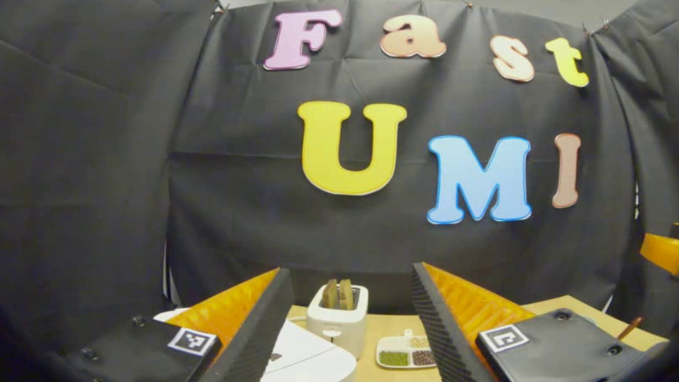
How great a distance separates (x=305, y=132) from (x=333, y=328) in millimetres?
675

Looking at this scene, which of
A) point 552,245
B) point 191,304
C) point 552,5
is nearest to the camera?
point 552,245

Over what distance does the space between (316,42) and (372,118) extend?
462mm

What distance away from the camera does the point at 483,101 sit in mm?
805

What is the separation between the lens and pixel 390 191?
33.05 inches

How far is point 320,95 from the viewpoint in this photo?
901mm

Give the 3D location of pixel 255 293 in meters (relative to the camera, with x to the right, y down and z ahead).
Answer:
(-0.043, 0.062, 0.127)

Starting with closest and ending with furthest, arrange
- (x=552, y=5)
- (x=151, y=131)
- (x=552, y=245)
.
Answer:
(x=552, y=245) < (x=151, y=131) < (x=552, y=5)

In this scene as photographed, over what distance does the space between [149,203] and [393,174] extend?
91.2 centimetres

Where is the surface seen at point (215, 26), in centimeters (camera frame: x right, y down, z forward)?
(-65.2, -90.7, 103.1)

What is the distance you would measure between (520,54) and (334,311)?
1.223m

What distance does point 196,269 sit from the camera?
3.066 feet

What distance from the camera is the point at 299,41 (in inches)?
37.28

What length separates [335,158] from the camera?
0.863 meters

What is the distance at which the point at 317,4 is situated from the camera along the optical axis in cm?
97.2

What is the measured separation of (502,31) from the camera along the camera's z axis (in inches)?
32.37

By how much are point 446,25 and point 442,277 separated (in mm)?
1158

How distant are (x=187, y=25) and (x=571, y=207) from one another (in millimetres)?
1764

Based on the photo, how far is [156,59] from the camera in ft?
2.473

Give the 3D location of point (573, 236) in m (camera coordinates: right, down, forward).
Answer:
(0.814, 0.231, 0.686)

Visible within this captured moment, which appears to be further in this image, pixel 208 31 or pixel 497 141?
pixel 208 31

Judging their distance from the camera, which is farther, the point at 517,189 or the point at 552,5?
the point at 552,5
